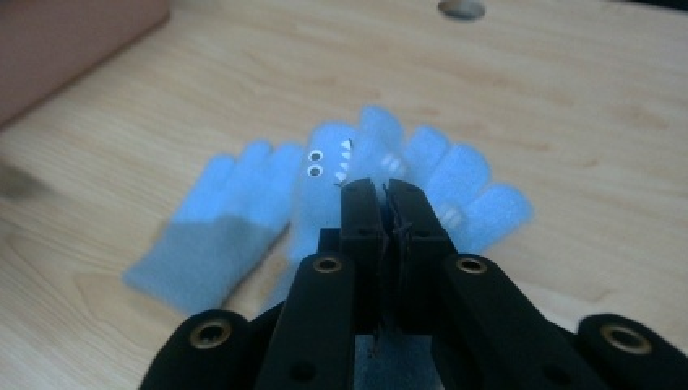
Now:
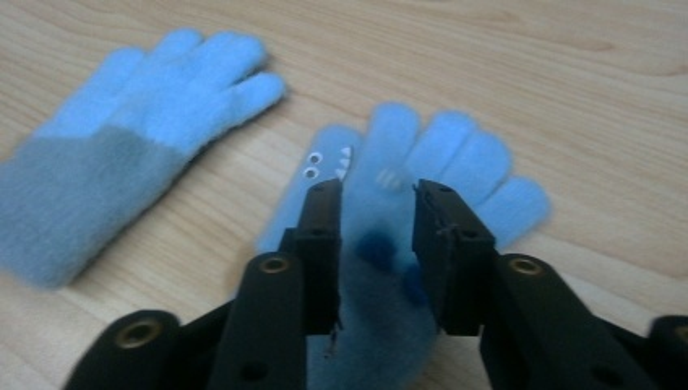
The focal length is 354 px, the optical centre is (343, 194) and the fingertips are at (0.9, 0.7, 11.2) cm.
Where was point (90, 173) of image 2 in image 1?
[220, 246]
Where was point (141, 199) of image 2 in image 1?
[252, 262]
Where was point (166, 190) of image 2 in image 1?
[265, 255]
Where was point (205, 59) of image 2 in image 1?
[277, 164]
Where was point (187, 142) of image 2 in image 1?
[276, 223]
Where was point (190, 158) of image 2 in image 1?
[278, 234]
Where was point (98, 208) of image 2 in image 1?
[228, 268]
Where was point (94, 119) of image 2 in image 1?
[212, 208]
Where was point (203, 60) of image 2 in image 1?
[277, 165]
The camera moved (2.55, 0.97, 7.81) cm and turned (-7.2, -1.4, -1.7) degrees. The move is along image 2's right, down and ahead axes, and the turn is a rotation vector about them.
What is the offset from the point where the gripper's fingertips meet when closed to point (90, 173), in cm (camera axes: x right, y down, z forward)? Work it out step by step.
In image 1: (220, 246)
Lens distortion: small
With the camera's turn undone = (220, 246) rotated by (7.2, 1.4, 1.7) degrees = (230, 197)
Shift in x = 230 − 90 = 140 px
Pixels from centre = 230 − 343 = -113 px
Depth = (focal length × move right − pixels from centre × move ahead) / shift = (354 × 2.55 − (-113) × 7.81) / 140 = (902.7 − (-882.53)) / 140 = 1785.23 / 140 = 12.8 cm
Right of the camera ≈ -9.3 cm
Down from the camera ≈ -0.8 cm
Offset = (right, down, depth) − fingertips = (-9.3, -0.8, 12.8) − (0.9, 0.7, 11.2) = (-10.2, -1.5, 1.6) cm
Between the fingers? no
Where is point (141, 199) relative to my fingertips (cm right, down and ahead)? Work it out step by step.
In image 1: (252, 262)
Lens distortion: small
With the camera's turn undone = (252, 262) rotated by (7.2, 1.4, 1.7) degrees = (261, 214)
Shift in x = 261 − 141 = 120 px
Pixels from centre = 261 − 343 = -82 px
Depth = (focal length × move right − pixels from centre × move ahead) / shift = (354 × 2.55 − (-82) × 7.81) / 120 = (902.7 − (-640.42)) / 120 = 1543.12 / 120 = 12.9 cm
Right of the camera = (x − centre x) × depth / focal length = (141 − 343) × 12.9 / 354 = -7.4 cm
Down from the camera = (y − centre y) × depth / focal length = (199 − 194) × 12.9 / 354 = 0.2 cm
Offset = (right, down, depth) − fingertips = (-7.4, 0.2, 12.9) − (0.9, 0.7, 11.2) = (-8.3, -0.5, 1.7) cm
Between the fingers? no
